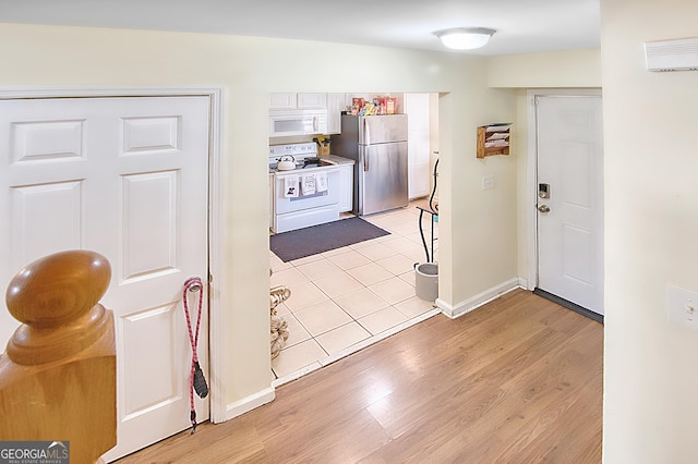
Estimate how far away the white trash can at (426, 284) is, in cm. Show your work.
Edge pixels: (426, 262), (426, 301)
Physical size ~ 36.2 cm
Apparent size = 301 - 262 = 39 px
Focal length ~ 400 px
Depth = focal length * physical size / apparent size = 400 * 36.2 / 39 = 371.3 cm
